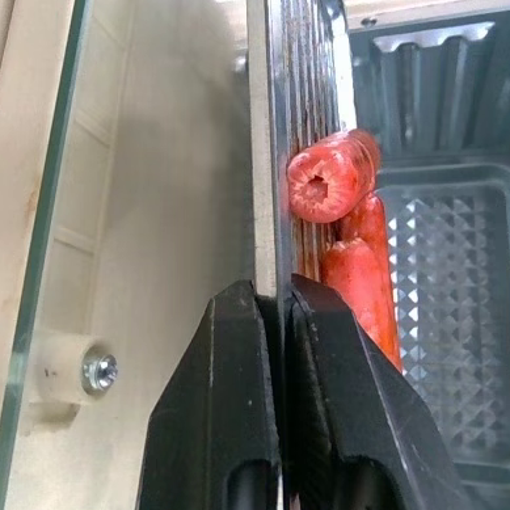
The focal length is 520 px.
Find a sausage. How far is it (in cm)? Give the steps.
Position in the image: (329, 173)
Endpoints: (315, 143), (352, 208)
Span in the image = sqrt((352 - 315)**2 + (208 - 143)**2) = 75 px
True span ~ 1.5 cm
Distance from the camera = focal length * true span / span in the image = 520 * 1.5 / 75 = 10.4 cm
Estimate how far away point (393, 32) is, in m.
0.27
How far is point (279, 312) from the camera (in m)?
0.08
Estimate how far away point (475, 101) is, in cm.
31.0
